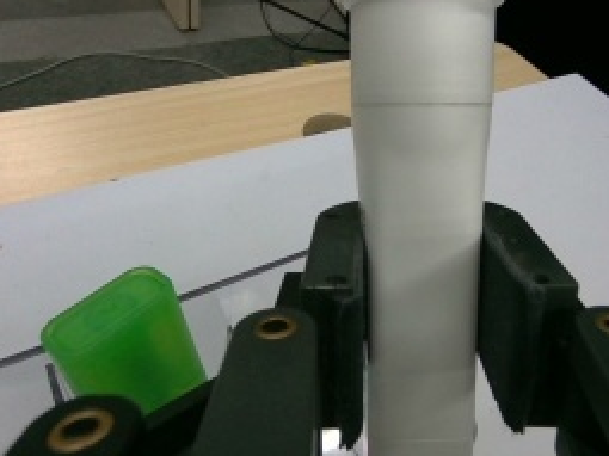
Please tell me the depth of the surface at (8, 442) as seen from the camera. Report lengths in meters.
0.199 meters
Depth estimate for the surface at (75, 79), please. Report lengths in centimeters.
142.3 centimeters
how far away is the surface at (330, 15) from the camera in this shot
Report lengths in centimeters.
182.3 centimeters
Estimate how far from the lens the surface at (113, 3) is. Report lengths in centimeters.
168.7 centimeters
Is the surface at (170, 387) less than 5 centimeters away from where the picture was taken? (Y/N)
N
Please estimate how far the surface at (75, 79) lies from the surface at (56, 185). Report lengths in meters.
1.261 meters
